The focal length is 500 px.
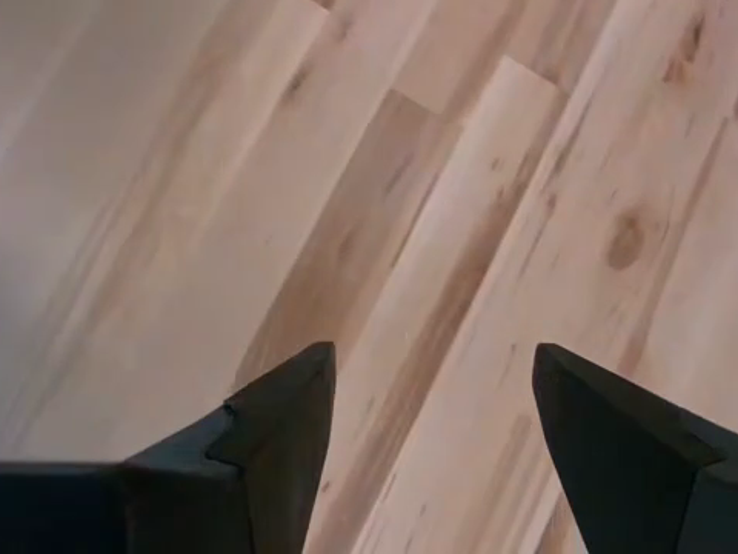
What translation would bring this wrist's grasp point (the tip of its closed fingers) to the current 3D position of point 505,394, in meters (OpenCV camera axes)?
(0.053, 0.040, 0.141)

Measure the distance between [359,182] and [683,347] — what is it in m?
0.20

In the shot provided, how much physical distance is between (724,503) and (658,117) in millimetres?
275

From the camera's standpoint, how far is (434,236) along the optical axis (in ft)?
0.82

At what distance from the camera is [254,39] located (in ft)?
0.80

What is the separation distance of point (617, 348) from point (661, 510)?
0.716ft

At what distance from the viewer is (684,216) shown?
0.879 ft

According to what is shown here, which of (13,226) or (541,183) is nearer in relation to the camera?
(13,226)

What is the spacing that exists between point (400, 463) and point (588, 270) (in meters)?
0.14

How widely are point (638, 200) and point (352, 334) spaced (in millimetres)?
172

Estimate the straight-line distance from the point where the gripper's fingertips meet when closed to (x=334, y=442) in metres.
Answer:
0.15

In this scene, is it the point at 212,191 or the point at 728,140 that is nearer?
the point at 212,191

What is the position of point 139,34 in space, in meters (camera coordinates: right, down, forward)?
(-0.106, -0.112, 0.237)

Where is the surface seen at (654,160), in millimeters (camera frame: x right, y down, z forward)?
(159, -65, 267)

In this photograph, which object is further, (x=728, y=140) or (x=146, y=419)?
(x=728, y=140)

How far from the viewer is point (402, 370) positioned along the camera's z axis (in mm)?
244

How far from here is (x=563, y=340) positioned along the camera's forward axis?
255mm

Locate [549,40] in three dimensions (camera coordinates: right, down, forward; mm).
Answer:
(98, -128, 263)

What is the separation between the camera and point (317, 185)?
0.24m

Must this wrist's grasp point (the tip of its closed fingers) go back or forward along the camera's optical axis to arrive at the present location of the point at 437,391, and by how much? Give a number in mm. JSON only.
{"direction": "forward", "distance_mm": 137}

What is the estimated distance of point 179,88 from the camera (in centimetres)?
23.8

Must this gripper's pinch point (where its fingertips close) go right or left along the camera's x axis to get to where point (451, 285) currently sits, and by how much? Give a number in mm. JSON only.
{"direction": "right", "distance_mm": 25}

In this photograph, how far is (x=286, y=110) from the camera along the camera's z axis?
9.58 inches

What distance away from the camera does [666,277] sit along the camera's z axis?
265mm

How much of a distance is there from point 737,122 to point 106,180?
33.9 cm
